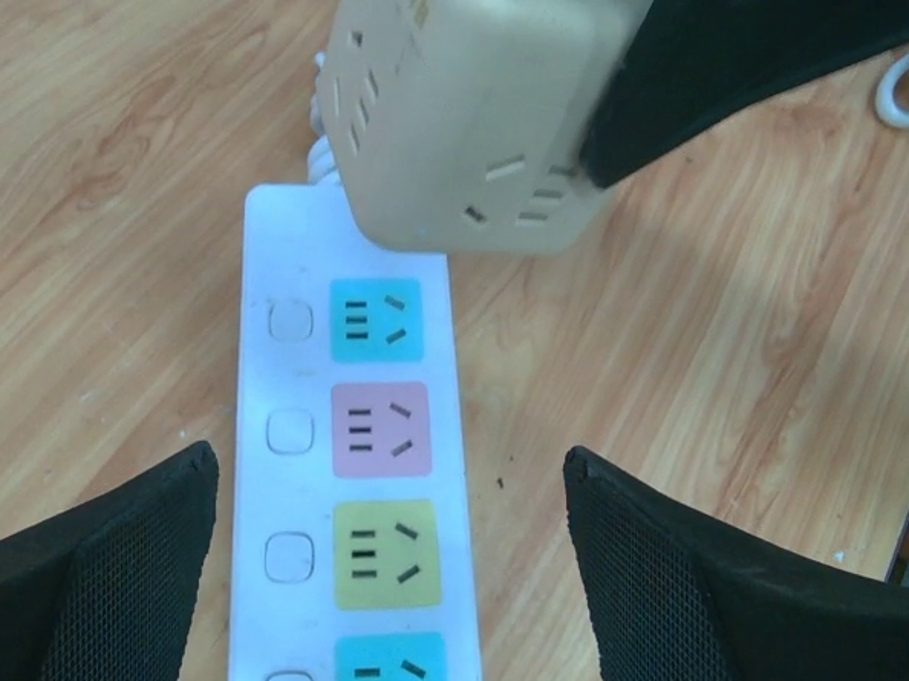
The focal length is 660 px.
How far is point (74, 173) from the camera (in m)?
0.290
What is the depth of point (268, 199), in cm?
25.9
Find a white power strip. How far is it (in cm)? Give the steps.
Location: (354, 608)
Edge pixels: (236, 459), (462, 459)
Span in pixels = 462 - 236 = 226 px
Actual span ≈ 7.7 cm
Depth = focal length × actual span / span in pixels = 660 × 7.7 / 226 = 22.5 cm
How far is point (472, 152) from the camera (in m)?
0.121
